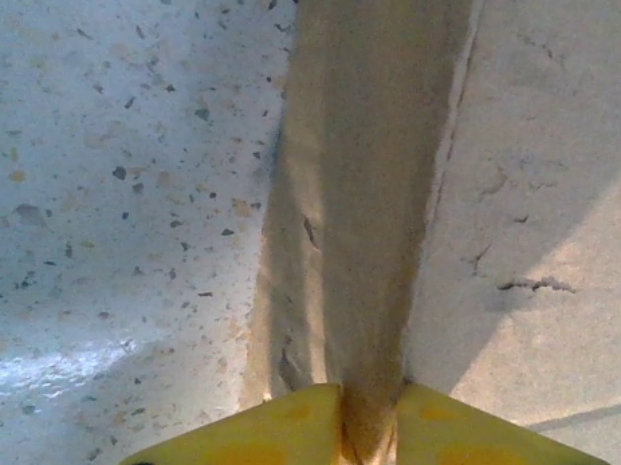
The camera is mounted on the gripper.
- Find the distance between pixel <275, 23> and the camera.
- 109 mm.
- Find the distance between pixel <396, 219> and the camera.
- 84 mm.
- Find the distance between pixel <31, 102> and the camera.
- 93 mm.
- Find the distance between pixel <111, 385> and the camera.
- 117 mm.
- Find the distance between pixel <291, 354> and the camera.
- 114 mm.
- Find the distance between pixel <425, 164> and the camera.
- 78 mm.
